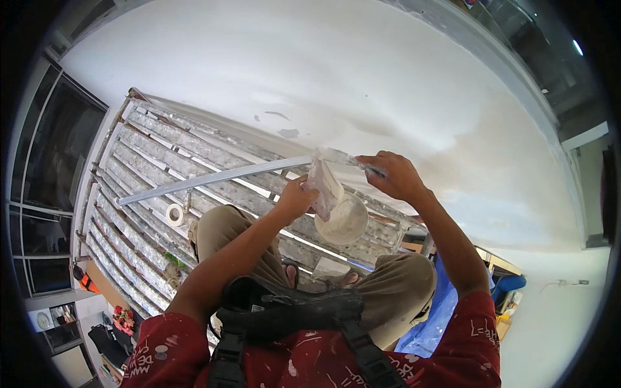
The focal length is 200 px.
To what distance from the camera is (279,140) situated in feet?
2.891

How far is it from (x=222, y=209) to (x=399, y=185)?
0.336 meters

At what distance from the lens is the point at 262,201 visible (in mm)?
696

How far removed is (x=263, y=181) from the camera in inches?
27.03

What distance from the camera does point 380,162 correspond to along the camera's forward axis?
37.6 centimetres

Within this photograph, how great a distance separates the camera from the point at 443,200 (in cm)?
67.2

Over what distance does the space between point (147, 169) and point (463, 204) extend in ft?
4.518

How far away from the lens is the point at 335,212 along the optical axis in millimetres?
687

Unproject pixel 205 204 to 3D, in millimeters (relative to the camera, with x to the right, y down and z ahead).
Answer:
(-406, 32, 682)

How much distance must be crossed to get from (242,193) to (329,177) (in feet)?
1.145

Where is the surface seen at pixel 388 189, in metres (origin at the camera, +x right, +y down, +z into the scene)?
(0.145, -0.013, 0.363)

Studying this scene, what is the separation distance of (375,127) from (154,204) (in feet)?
2.944

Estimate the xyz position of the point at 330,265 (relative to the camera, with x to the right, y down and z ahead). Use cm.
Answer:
(6.3, 24.0, 65.8)

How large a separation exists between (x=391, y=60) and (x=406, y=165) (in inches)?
9.72

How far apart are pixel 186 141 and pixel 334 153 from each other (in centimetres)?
64.7

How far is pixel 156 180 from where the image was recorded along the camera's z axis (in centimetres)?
68.3

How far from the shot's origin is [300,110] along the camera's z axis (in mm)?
579

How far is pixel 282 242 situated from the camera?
26.36 inches
